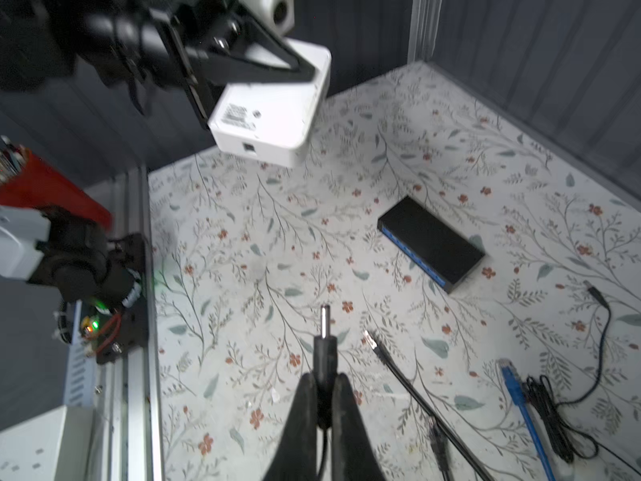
The white box at pixel [267, 116] sits 19.8cm from the camera.
The distance between the camera and the counter at pixel [246, 233] comes out to 47.8cm.
The camera sees the barrel plug at pixel [324, 346] at a depth of 8.9cm.
The distance between the camera and the black network switch at pixel [434, 245] comes out to 37.7cm.
The point at [377, 231] lies at roughly 43.4cm from the camera.
The point at [343, 242] has a depth from the camera of 43.6cm.
